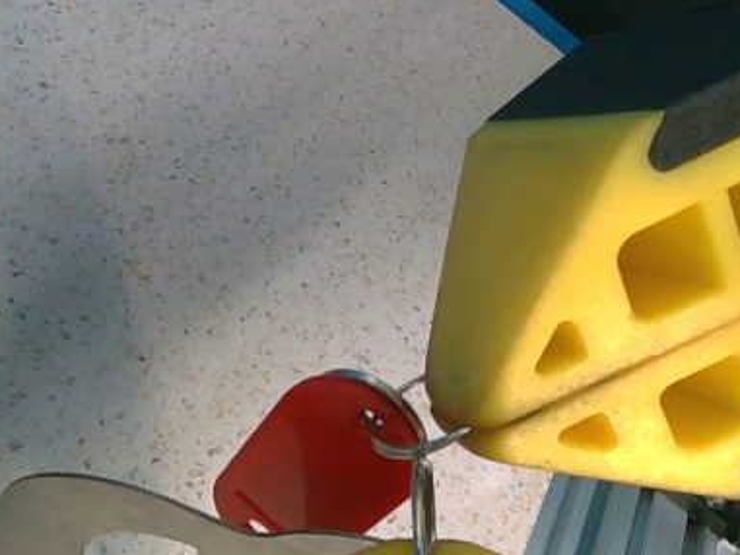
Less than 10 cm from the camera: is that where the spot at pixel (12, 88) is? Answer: no
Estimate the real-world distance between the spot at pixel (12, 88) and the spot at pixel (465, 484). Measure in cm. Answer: about 25.7 cm
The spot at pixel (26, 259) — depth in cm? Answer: about 28.9 cm
